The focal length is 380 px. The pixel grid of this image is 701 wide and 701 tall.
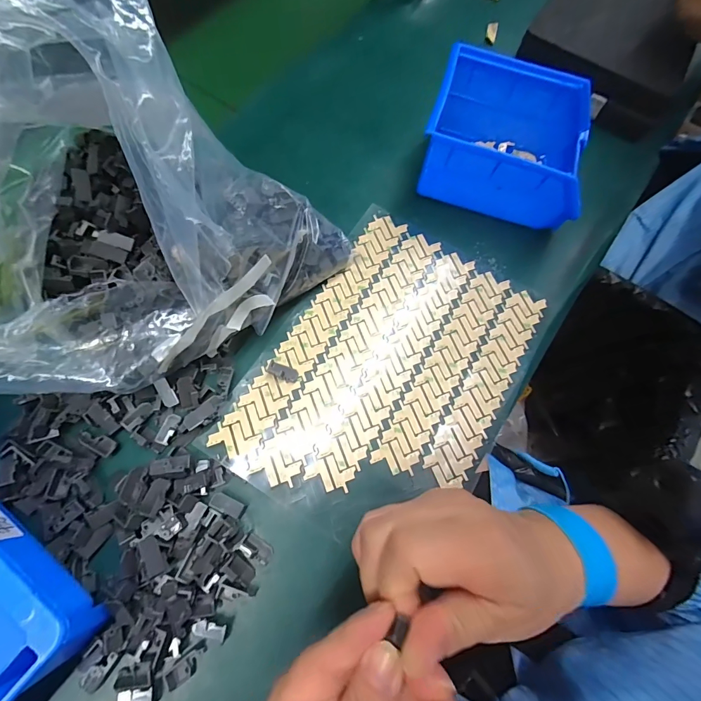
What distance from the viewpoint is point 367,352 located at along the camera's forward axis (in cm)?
29.5

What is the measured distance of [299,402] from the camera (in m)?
0.277

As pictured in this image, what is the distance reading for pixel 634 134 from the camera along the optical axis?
0.387 metres

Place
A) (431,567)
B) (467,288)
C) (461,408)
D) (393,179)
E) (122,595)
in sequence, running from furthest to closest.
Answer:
1. (393,179)
2. (467,288)
3. (461,408)
4. (122,595)
5. (431,567)

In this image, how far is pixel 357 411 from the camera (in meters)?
0.278

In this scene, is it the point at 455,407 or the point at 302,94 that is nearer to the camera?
the point at 455,407

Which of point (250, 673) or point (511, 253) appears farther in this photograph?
point (511, 253)

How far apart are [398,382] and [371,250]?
0.117 meters

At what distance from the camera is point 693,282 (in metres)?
0.490

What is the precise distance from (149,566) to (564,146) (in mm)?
463

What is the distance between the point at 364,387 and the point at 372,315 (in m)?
0.061

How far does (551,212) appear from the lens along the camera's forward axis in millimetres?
314

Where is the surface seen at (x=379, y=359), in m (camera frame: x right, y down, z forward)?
(0.022, 0.007, 0.293)

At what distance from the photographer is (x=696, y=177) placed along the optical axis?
502 millimetres

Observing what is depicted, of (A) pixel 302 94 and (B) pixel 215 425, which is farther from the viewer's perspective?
(A) pixel 302 94

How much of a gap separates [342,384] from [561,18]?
0.433 metres

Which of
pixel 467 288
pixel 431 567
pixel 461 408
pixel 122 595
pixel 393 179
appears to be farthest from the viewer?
pixel 393 179

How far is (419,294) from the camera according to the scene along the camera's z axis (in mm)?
315

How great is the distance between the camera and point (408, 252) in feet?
1.075

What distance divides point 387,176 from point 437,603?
1.084 ft

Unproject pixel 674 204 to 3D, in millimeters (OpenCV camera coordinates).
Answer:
(444, -200, 519)

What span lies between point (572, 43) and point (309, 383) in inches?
16.66

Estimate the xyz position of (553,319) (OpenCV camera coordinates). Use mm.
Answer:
(165, -25, 309)
